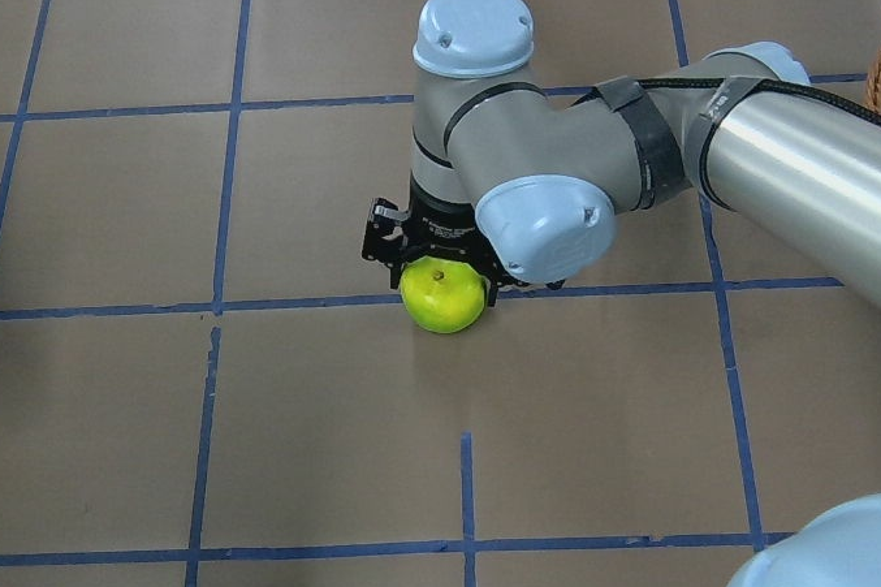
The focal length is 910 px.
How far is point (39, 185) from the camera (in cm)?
96.5
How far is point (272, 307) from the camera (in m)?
0.894
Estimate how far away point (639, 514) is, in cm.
78.9
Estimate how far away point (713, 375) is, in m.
0.837
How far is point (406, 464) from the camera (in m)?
0.819
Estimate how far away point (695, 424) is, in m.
0.821
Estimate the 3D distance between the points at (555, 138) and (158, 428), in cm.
49.6
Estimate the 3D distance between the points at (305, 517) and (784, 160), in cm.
51.7
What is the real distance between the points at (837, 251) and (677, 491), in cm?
40.9
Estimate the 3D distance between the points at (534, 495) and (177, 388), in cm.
35.0
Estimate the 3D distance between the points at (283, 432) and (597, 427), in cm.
28.9
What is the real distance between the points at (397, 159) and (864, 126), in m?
0.566
